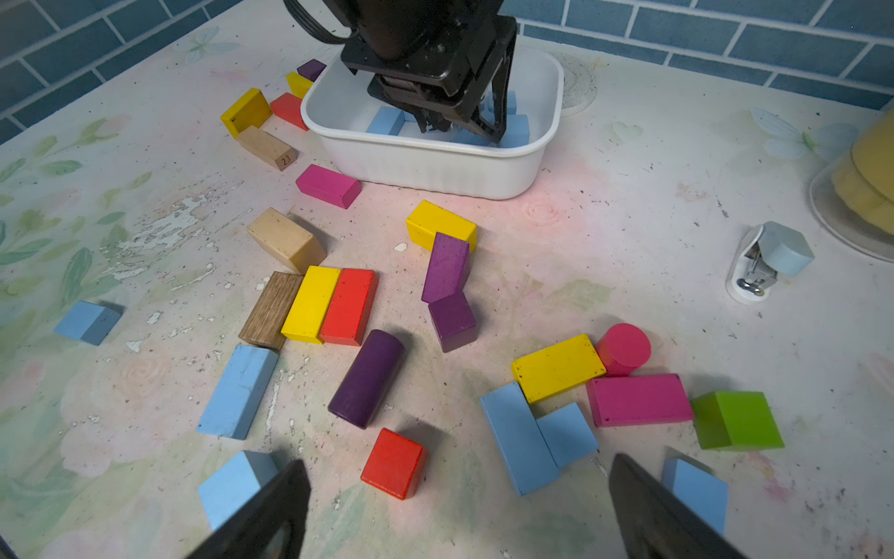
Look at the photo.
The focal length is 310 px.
For the purple wooden cylinder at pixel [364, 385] to get to the blue cube at pixel [88, 321], it must be dragged across the image to the left.
Left/right direction to push the yellow rectangular brick at pixel [563, 365] to the blue brick at pixel [234, 402]: left.
